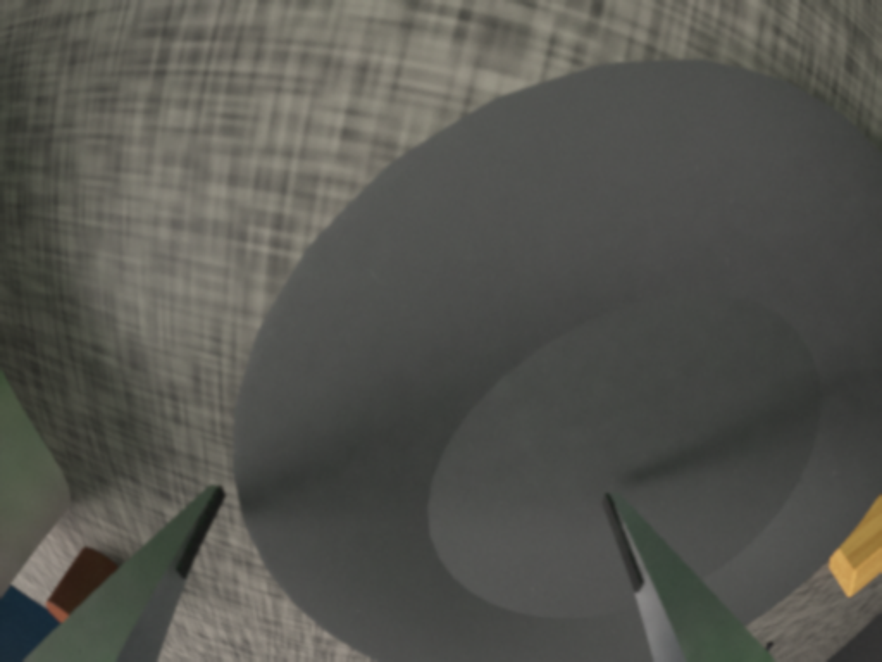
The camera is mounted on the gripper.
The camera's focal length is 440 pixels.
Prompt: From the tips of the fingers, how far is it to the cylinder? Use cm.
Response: Approx. 17.7 cm

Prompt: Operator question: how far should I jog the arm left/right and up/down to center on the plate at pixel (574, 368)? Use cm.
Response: Right by 4.0 cm and up by 3.9 cm

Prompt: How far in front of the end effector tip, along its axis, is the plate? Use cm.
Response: Approx. 0.5 cm

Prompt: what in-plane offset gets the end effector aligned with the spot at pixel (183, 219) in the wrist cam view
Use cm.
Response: Left by 5.3 cm and up by 7.5 cm

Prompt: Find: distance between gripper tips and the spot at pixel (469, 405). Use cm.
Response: Approx. 3.3 cm

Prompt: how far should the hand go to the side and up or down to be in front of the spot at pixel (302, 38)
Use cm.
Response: Left by 2.1 cm and up by 11.3 cm

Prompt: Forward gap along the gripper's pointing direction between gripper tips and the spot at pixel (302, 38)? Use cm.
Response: Approx. 1.2 cm

